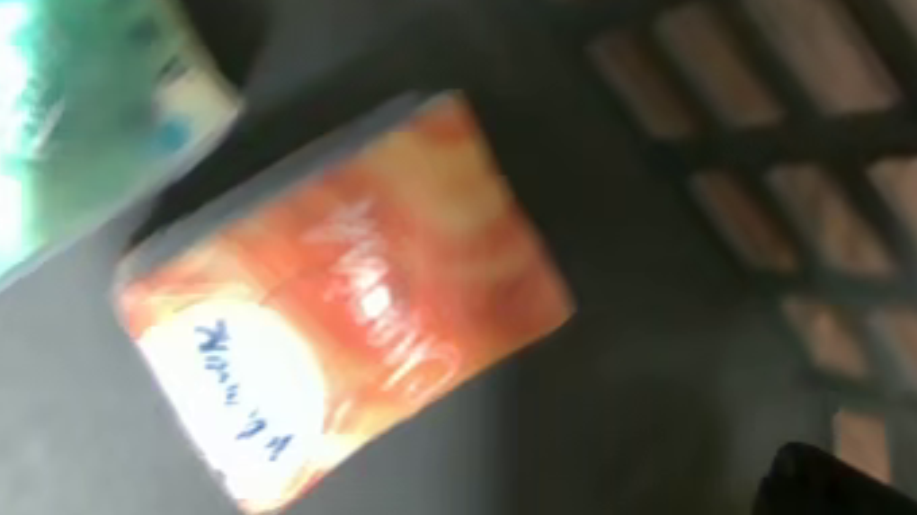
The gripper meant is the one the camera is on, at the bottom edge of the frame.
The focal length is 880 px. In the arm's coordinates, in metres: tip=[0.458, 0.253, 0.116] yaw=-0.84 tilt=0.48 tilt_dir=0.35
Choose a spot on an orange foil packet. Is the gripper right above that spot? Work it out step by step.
Orange foil packet: at (357, 281)
Spot straight below the gripper: (257, 370)
Offset right in the image ≈ 0.018 m
Offset up in the image ≈ 0.017 m
Image right, in the arm's axes = (cos(yaw), sin(yaw)) = (cos(-0.84), sin(-0.84)) = (0.667, -0.745)
Image up, in the arm's axes = (-sin(yaw), cos(yaw)) = (0.745, 0.667)
Move = offset right * image right + offset up * image up = 0.018 * (0.667, -0.745) + 0.017 * (0.745, 0.667) = (0.025, -0.002) m
Target = tip + move = (0.458, 0.253) + (0.025, -0.002) = (0.483, 0.251) m
Length of the move = sqrt(0.025^2 + (-0.002)^2) = 0.025 m
Lined up (within 0.02 m)? 0.025 >= 0.02, so no
